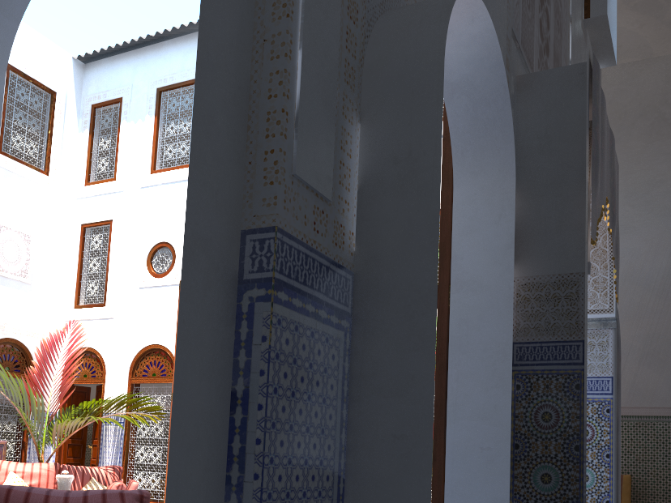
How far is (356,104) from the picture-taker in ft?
5.10

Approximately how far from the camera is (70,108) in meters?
8.50

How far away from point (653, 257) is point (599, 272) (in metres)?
4.29

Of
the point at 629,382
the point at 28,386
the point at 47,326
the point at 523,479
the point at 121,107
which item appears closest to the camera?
the point at 523,479

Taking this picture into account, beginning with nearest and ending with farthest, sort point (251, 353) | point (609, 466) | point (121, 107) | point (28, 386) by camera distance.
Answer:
point (251, 353) → point (609, 466) → point (28, 386) → point (121, 107)

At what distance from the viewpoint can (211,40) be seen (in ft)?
4.02

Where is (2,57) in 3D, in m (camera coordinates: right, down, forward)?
(-0.73, -0.41, 1.64)

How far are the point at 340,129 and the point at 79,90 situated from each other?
7.94 m

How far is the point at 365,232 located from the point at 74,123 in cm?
780

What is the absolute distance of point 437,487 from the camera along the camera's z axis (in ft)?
7.05

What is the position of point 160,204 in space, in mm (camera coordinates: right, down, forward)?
(-1853, -481, 7704)

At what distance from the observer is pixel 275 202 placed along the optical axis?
123 centimetres

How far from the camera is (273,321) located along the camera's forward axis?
1172 millimetres

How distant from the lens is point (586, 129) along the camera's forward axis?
2872 millimetres

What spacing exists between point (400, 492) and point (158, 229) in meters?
6.67

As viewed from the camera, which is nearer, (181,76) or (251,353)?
(251,353)

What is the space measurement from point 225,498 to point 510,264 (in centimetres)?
117

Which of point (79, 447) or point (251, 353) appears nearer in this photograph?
point (251, 353)

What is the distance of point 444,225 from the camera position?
2.40 m

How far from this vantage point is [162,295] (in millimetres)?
7367

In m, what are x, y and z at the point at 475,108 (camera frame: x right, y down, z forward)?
(0.39, -0.39, 2.10)

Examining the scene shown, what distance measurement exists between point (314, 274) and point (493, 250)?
0.87 m
